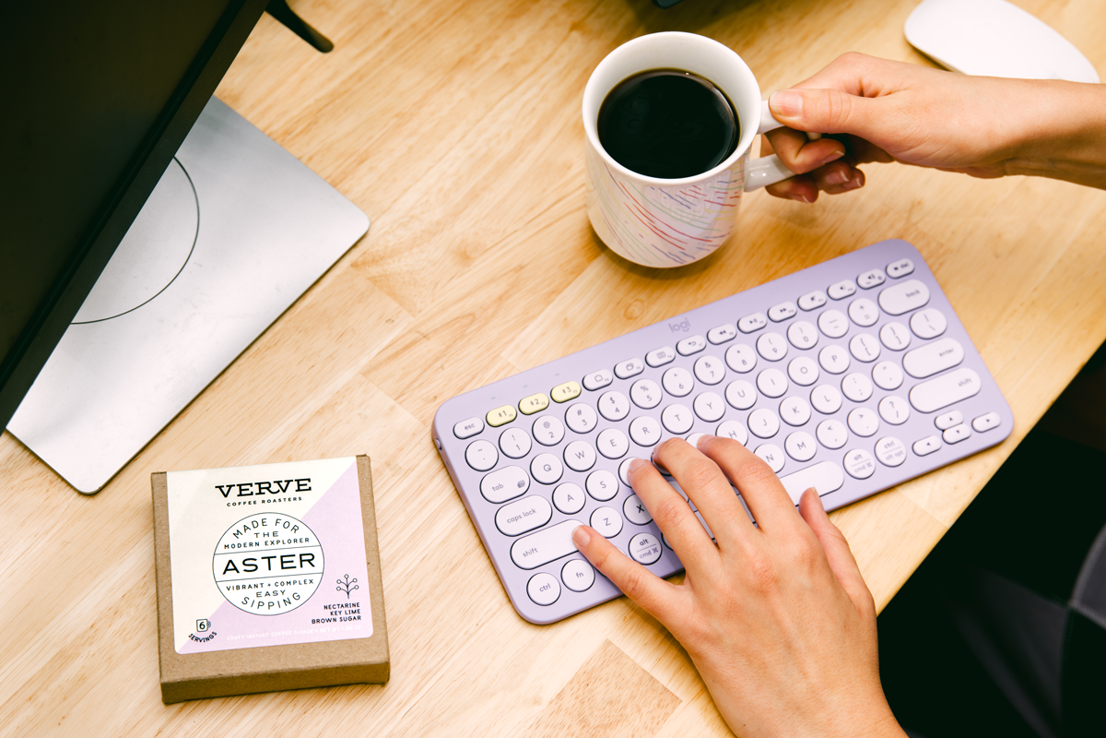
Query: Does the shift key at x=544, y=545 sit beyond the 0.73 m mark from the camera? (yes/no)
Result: No
